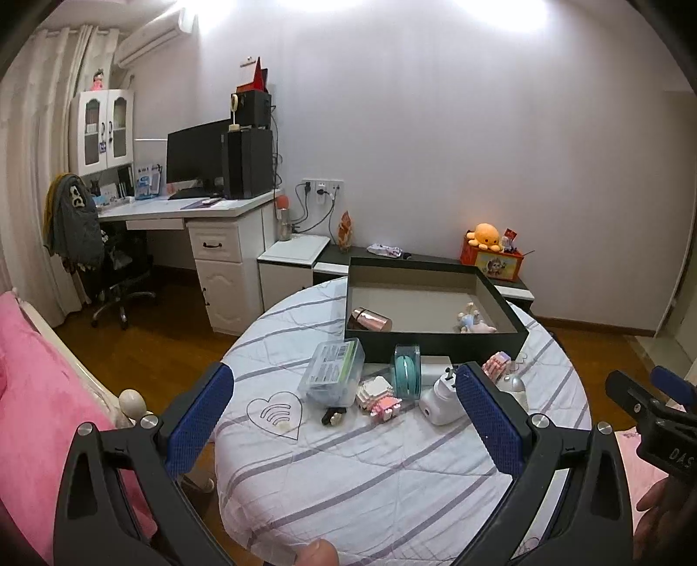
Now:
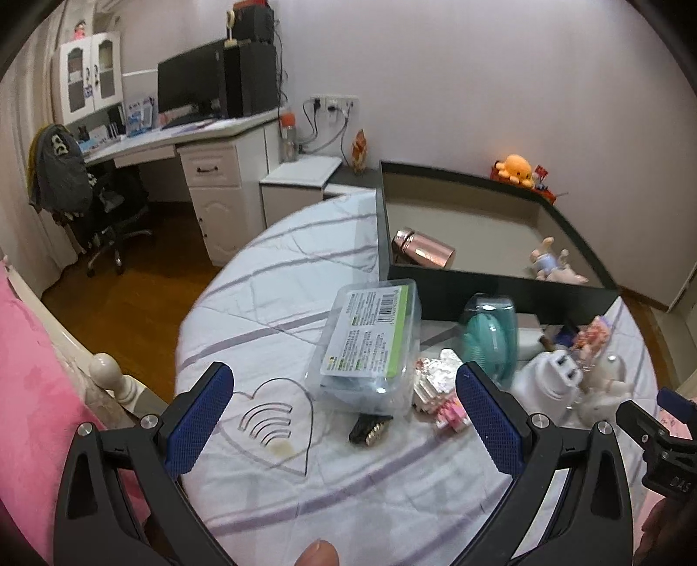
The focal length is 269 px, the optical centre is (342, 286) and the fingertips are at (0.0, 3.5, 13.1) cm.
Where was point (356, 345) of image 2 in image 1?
[324, 370]
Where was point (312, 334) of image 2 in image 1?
[301, 370]
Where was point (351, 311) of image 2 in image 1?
[323, 355]
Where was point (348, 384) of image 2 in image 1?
[321, 392]
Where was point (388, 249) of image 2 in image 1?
[344, 322]
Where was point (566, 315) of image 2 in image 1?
[476, 354]
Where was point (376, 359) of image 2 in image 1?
[333, 376]
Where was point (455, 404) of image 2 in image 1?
[381, 403]
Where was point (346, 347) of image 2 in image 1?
[319, 371]
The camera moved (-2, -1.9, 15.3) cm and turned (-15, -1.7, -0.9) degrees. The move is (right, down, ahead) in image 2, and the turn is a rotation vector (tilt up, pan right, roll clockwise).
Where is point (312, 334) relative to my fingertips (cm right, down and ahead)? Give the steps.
Match in image 1: (301, 370)
Lens distortion: too large to triangulate
Depth ~ 20.2 cm
Right of the camera = (x - centre x) * depth / focal length = (312 - 342) * 20.2 / 269 = -2.3 cm
Down from the camera = (y - centre y) * depth / focal length = (334 - 286) * 20.2 / 269 = 3.6 cm
Offset = (right, down, depth) - fingertips = (-2.3, 3.6, 20.2) - (0.0, 3.5, 13.1) = (-2.3, 0.1, 7.1) cm
If I closed now, would that point be between the fingertips? no
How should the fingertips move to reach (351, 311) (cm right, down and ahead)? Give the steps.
Match in image 1: (323, 355)
Lens distortion: small
Corrected for the turn = (323, 355) rotated by (15, 1.7, 0.9) degrees = (331, 283)
Parallax in y = 283 - 311 = -28 px
Pixels from centre = 283 - 286 = -3 px
Depth = (focal length * move down - pixels from centre * move ahead) / parallax = (269 * (-1.9) - (-3) * 15.3) / (-28) = (-511.1 - (-45.9)) / (-28) = -465.2 / (-28) = 16.6 cm
Right of the camera = (x - centre x) * depth / focal length = (351 - 342) * 16.6 / 269 = 0.6 cm
Down from the camera = (y - centre y) * depth / focal length = (311 - 286) * 16.6 / 269 = 1.5 cm
Offset = (right, down, depth) - fingertips = (0.6, 1.5, 16.6) - (0.0, 3.5, 13.1) = (0.6, -2.0, 3.5) cm
If I closed now, would that point be between the fingertips? no
